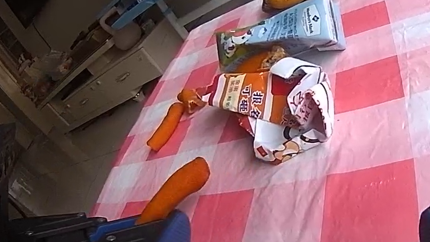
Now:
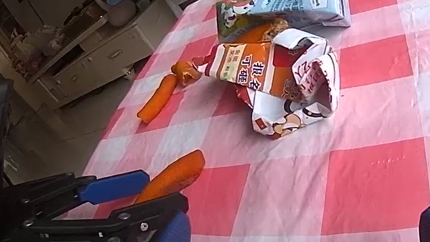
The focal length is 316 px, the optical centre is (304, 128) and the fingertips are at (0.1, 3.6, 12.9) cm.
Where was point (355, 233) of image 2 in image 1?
out of view
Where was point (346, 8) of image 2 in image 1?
[340, 32]
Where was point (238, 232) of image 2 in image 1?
out of view
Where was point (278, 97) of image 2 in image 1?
[277, 125]
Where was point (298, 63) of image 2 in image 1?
[293, 93]
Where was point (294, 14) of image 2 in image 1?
[290, 41]
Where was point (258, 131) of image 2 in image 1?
[260, 158]
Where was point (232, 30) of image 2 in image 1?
[232, 59]
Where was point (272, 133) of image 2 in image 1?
[273, 160]
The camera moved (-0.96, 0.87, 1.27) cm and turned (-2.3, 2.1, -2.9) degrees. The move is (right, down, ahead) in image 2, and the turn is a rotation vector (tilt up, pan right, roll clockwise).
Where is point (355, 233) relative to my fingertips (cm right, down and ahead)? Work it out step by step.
Same point in image 1: out of view, so can't triangulate
Depth ≈ 14.6 cm
Right of the camera ≈ 2.5 cm
Down from the camera ≈ 5.1 cm
Offset = (right, down, depth) − fingertips = (2.5, 5.1, 14.6) − (0.1, 3.6, 12.9) = (2.4, 1.5, 1.7) cm
Between the fingers? maybe
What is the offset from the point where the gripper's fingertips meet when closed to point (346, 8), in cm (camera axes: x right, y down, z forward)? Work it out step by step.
Same point in image 1: (340, 32)
Lens distortion: too large to triangulate
Depth ≈ 26.1 cm
Right of the camera ≈ 3.7 cm
Down from the camera ≈ -10.5 cm
Offset = (right, down, depth) − fingertips = (3.7, -10.5, 26.1) − (0.1, 3.6, 12.9) = (3.6, -14.1, 13.2) cm
Between the fingers? no
